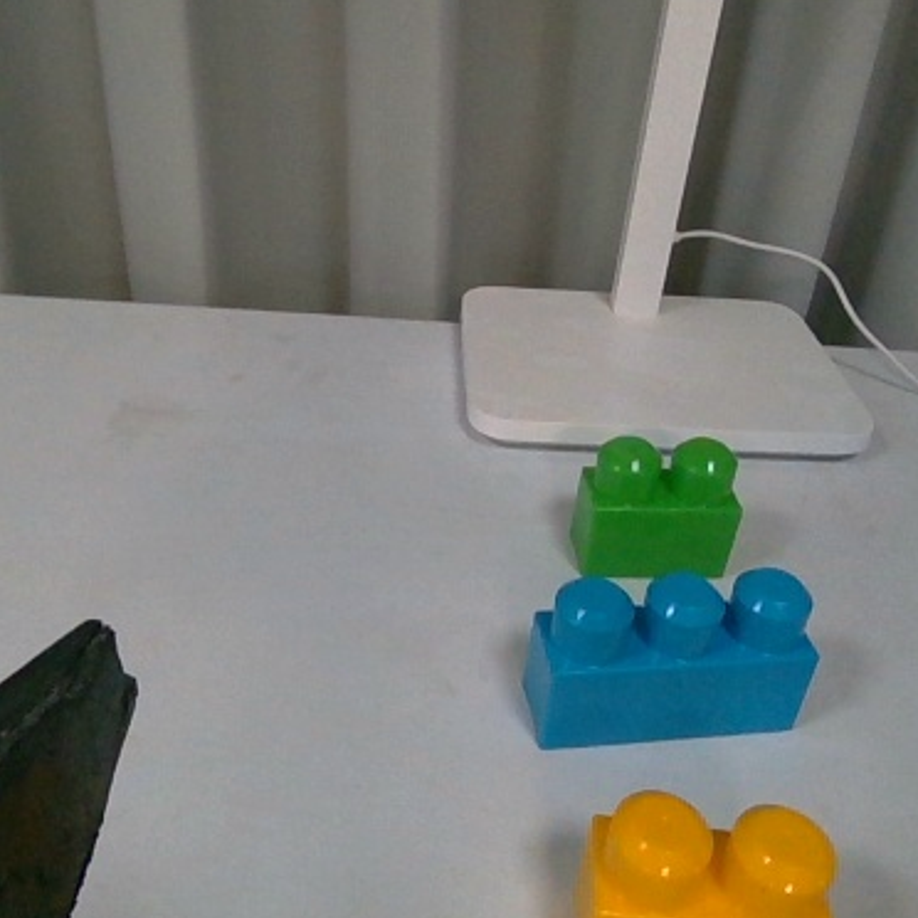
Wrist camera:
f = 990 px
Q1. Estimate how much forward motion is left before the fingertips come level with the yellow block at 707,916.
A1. 8.7cm

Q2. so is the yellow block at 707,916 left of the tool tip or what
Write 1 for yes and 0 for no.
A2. 0

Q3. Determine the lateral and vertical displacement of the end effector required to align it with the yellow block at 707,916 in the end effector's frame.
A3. right 6.4cm, down 15.9cm

